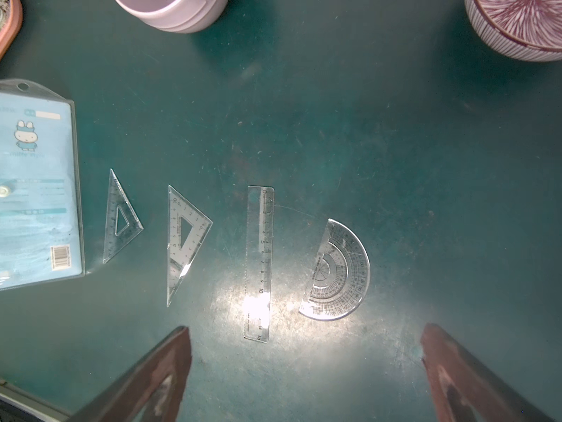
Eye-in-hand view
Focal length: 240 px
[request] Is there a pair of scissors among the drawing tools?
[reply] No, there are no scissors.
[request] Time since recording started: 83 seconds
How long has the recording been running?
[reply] The recording has been running for 83 seconds.
[request] From the camera's point of view, is the striped bowl at (549, 26) more than 10 in away?
[reply] no
[request] Along the viewing direction, how far away is the spot at (108, 227)?
[reply] 13.5 in
[request] Say the depth of the spot at (234, 284).
[reply] 10.9 in
[request] Report the depth value at the spot at (556, 182).
[reply] 6.5 in
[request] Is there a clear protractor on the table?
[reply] Yes, a clear semicircular protractor is lying on the table.
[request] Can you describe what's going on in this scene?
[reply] A set of clear plastic drawing tools, including a straight ruler, two triangles and a protractor, is laid out on a dark green surface. A light blue package with a cartoon character sits at the left, and parts of round containers show along the top edge. Two dark gripper fingers reach in from the bottom, and a bright light reflects off the surface.
